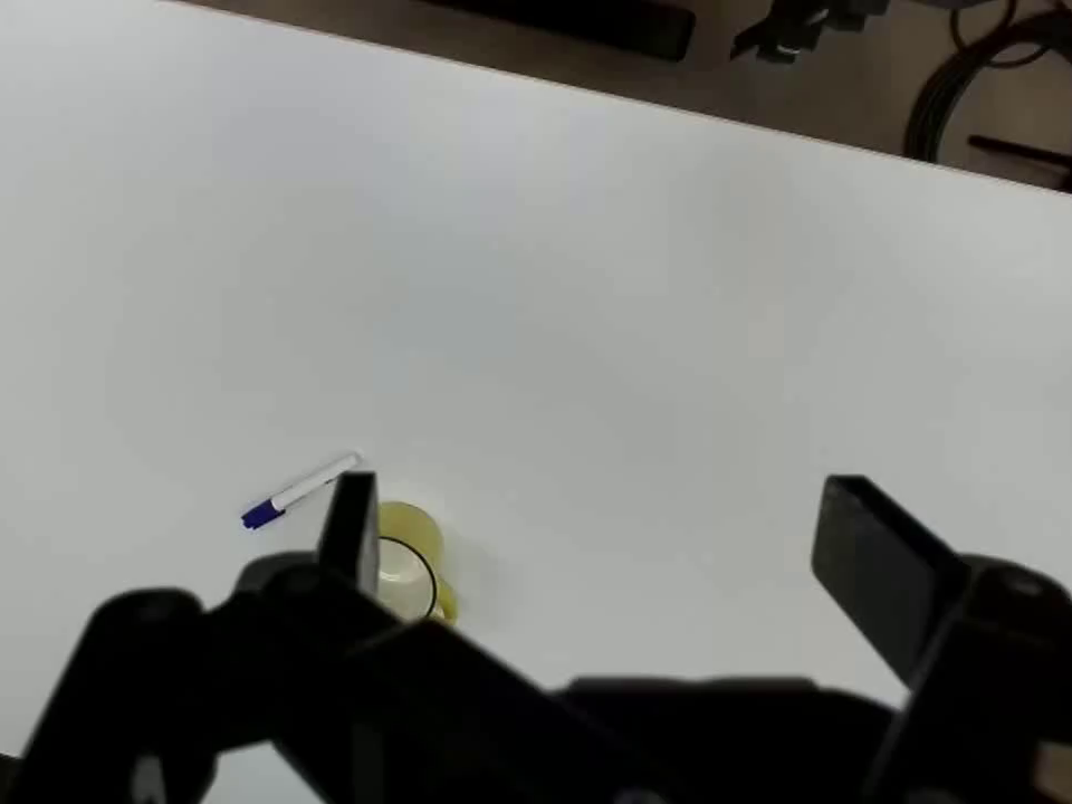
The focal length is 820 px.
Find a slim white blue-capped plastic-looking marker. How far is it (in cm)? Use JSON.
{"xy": [262, 515], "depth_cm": 78.6}
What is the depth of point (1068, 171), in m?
1.416
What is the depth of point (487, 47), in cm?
144.3
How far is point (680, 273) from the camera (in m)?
0.679
